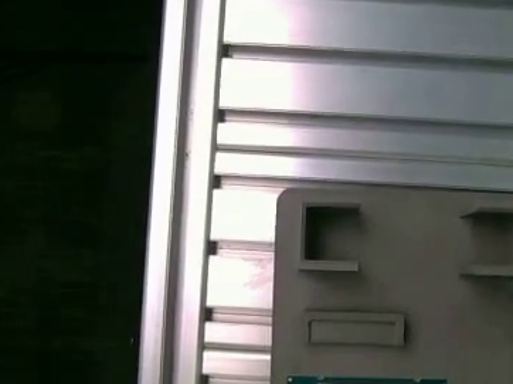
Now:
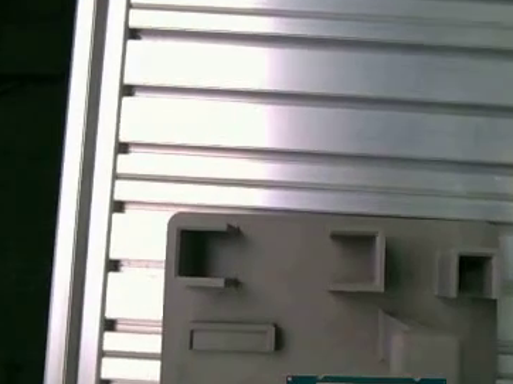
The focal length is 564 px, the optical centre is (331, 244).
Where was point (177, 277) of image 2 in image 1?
[303, 258]
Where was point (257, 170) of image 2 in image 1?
[373, 141]
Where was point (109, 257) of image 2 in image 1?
[209, 237]
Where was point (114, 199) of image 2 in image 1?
[214, 172]
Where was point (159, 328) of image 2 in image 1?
[266, 317]
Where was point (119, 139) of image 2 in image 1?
[219, 108]
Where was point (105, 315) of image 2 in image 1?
[206, 302]
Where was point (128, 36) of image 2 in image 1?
out of view
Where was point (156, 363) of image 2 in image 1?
[265, 357]
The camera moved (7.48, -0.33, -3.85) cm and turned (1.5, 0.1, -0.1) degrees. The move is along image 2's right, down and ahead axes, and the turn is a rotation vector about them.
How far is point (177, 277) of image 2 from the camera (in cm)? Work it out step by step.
Match in image 1: (303, 258)
Lens distortion: small
With the camera's turn undone = (303, 258) rotated by (-1.5, -0.1, 0.1) degrees = (302, 273)
Shift in x = 302 - 177 = 125 px
Pixels from centre = 302 - 331 = -29 px
Depth = (focal length * move right - pixels from centre * move ahead) / shift = (564 * 7.48 - (-29) * (-3.85)) / 125 = (4218.72 - 111.65) / 125 = 4107.07 / 125 = 32.9 cm
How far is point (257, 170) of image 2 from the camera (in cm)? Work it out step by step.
Match in image 1: (373, 141)
Lens distortion: small
With the camera's turn undone = (373, 141) rotated by (-1.5, -0.1, 0.1) degrees = (372, 156)
Shift in x = 372 - 257 = 115 px
Pixels from centre = 372 - 331 = 41 px
Depth = (focal length * move right - pixels from centre * move ahead) / shift = (564 * 7.48 - 41 * (-3.85)) / 115 = (4218.72 - (-157.85)) / 115 = 4376.57 / 115 = 38.1 cm
